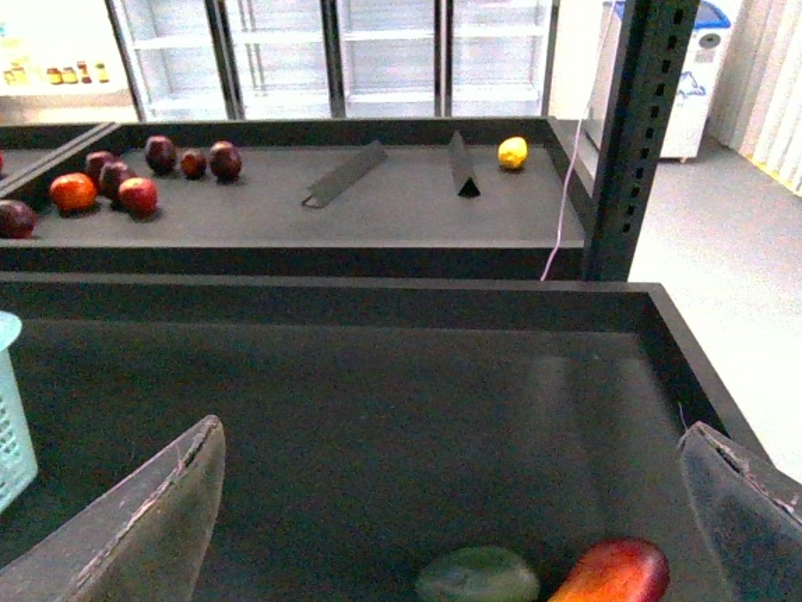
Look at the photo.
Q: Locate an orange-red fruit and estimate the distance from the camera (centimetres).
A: (605, 590), 44.8 cm
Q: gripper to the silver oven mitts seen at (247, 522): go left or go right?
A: No silver oven mitts in view, so I can't say.
